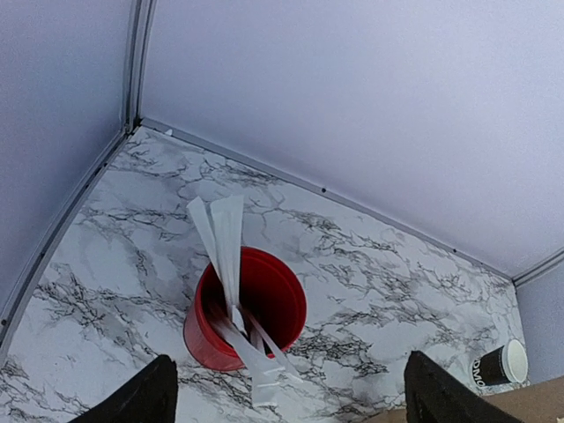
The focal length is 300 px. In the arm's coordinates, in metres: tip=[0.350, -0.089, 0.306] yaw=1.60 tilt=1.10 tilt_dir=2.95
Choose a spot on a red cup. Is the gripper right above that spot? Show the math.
Red cup: pixel (270, 293)
Going straight down, the gripper lands at: (195, 389)
Offset right in the image: about 0.063 m
Offset up in the image: about 0.112 m
Image right, in the arm's axes = (cos(yaw), sin(yaw)) = (cos(1.60), sin(1.60)) = (-0.029, 1.000)
Image up, in the arm's axes = (-sin(yaw), cos(yaw)) = (-1.000, -0.029)
Move = offset right * image right + offset up * image up = 0.063 * (-0.029, 1.000) + 0.112 * (-1.000, -0.029) = (-0.114, 0.060) m
Target = tip + move = (0.350, -0.089) + (-0.114, 0.060) = (0.236, -0.029) m
Length of the move = sqrt((-0.114)^2 + 0.060^2) = 0.129 m
Lined up (within 0.02 m)? 0.129 >= 0.02, so no
